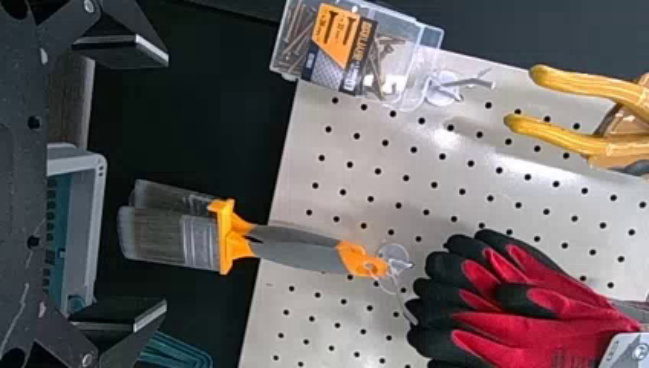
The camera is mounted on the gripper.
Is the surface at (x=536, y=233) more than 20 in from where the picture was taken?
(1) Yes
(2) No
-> 2
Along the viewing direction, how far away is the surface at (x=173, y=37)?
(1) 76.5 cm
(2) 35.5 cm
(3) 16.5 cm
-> 2
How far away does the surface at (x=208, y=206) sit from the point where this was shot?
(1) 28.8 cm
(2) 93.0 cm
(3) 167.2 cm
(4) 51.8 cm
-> 1
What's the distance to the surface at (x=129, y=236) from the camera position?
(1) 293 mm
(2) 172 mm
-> 1
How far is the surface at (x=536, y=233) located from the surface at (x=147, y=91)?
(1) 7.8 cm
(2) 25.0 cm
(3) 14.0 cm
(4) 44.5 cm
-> 4
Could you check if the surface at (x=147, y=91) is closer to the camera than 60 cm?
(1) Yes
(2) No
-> 1
